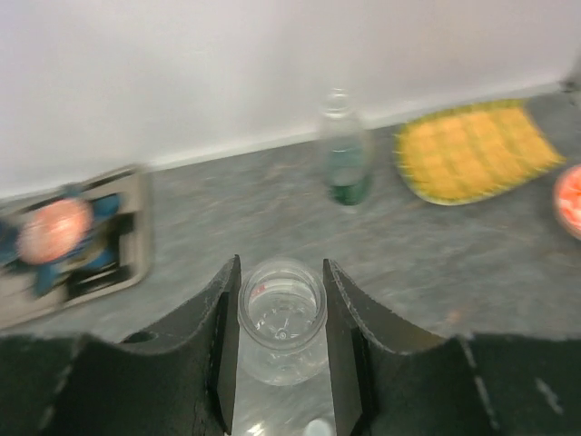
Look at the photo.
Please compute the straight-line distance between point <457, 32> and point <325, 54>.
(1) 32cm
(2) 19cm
2
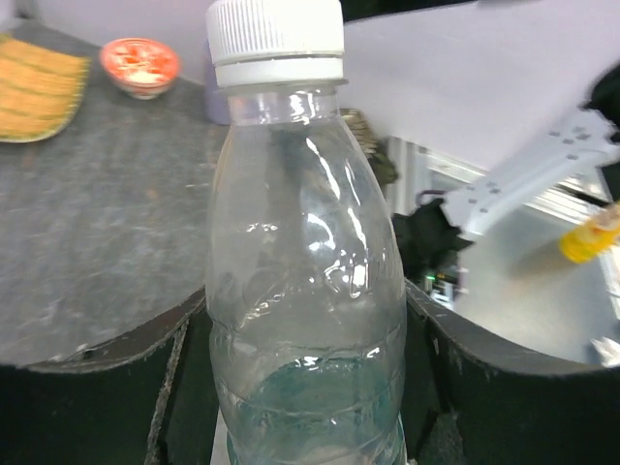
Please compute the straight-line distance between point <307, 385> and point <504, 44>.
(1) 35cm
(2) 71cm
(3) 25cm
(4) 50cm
2
